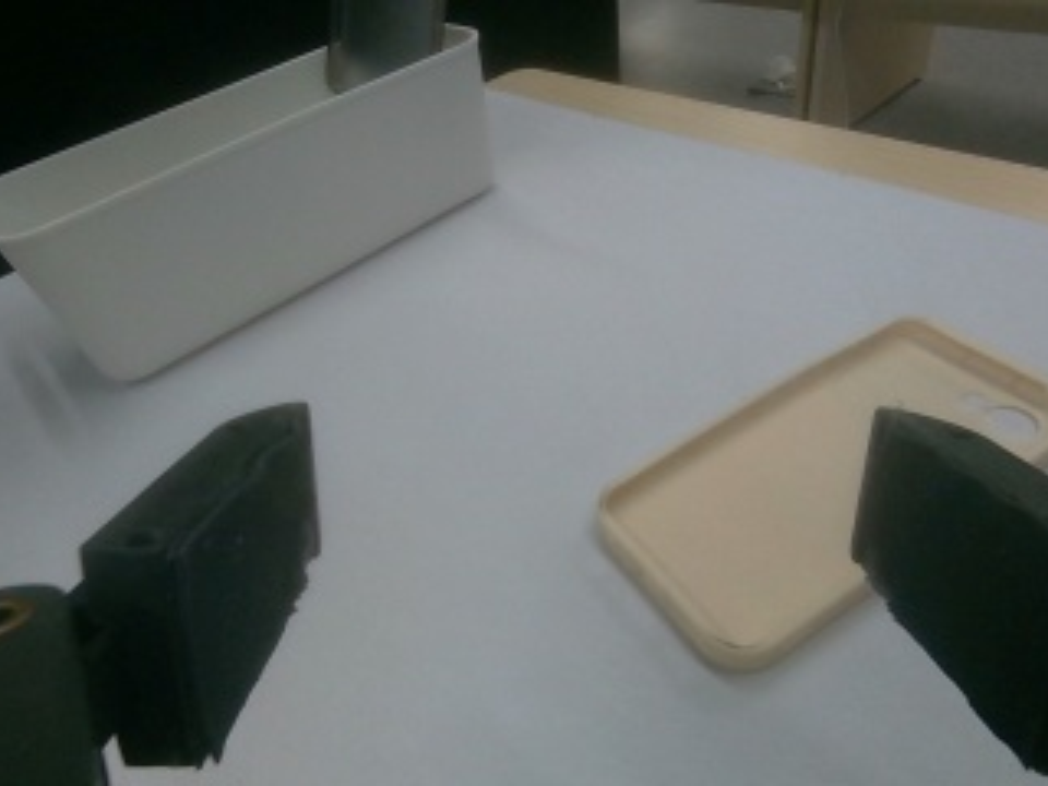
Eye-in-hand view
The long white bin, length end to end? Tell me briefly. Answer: Best guess, 10.3 in.
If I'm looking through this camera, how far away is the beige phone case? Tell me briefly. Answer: 9.8 in.
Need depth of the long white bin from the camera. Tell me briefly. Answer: The long white bin sits about 13.5 in away.
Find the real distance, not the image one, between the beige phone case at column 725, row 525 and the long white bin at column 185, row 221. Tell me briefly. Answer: Somewhere around 11.2 in.
